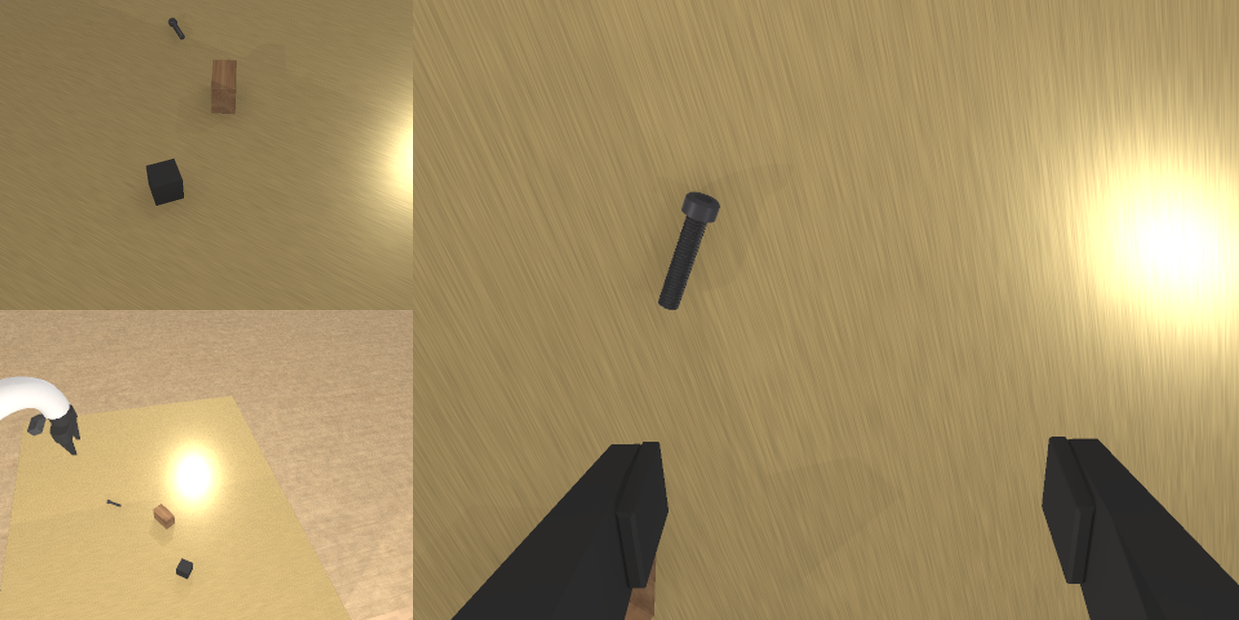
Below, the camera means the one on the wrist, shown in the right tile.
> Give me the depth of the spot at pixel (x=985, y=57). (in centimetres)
It's roughly 36 centimetres from the lens.
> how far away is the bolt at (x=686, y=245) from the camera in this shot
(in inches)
Estimated at 14 inches.
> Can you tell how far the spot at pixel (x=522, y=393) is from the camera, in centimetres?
I'd estimate 40 centimetres.
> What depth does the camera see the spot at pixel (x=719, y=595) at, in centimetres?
I'd say 48 centimetres.
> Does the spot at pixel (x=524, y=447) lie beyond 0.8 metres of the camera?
No
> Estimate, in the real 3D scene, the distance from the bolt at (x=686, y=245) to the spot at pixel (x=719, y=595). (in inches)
About 9 inches apart.
